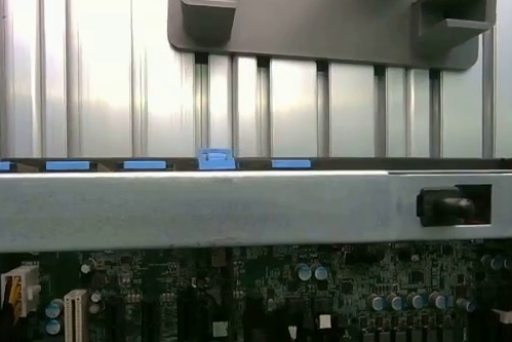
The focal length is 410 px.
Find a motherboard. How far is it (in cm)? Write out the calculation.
Location: (110, 311)
Edges: (24, 336), (507, 293)
Apparent size = sqrt((507 - 24)^2 + (336 - 293)^2) = 485 px
True size ≈ 30.1 cm
Distance from the camera = focal length * true size / apparent size = 410 * 30.1 / 485 = 25.4 cm
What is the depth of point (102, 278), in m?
0.234
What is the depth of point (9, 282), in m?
0.205
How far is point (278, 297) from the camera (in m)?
0.246
